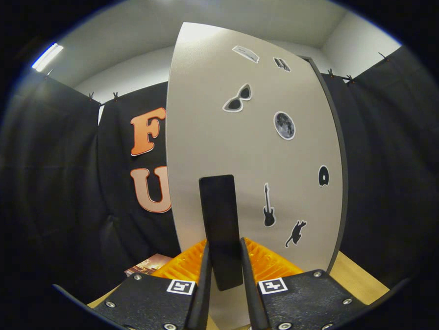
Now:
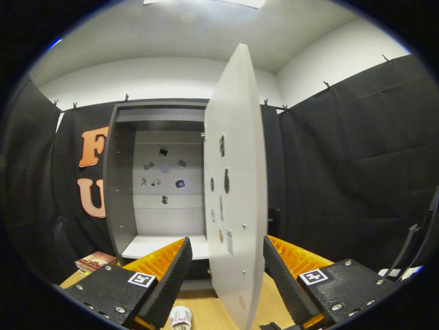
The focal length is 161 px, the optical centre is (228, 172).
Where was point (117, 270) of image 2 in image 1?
on the gripper
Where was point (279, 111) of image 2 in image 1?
[345, 81]
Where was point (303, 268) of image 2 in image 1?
on the gripper
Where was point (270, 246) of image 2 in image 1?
on the gripper
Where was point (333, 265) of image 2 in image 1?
on the gripper
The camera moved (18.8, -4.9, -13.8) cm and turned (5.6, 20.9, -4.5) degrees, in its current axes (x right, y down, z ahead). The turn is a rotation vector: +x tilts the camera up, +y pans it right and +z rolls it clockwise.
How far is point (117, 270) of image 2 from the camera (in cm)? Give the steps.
Same point in image 1: it moves with the camera, so can't triangulate
Estimated depth ≈ 6.3 cm
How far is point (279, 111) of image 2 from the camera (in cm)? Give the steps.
Same point in image 1: (345, 81)
Lens distortion: too large to triangulate
Estimated depth ≈ 139.4 cm
